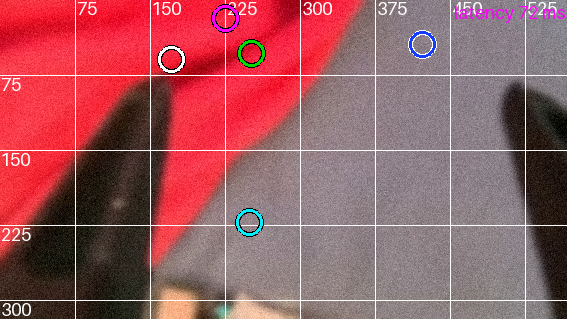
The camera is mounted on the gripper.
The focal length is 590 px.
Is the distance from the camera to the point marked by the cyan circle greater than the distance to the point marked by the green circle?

yes

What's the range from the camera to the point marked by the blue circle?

The depth is 0.163m.

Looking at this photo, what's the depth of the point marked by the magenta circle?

Approximately 0.162m.

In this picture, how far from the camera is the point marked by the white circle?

0.171m from the camera.

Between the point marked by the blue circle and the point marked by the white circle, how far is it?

About 0.073m.

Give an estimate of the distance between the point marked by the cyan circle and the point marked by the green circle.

Roughly 0.082m.

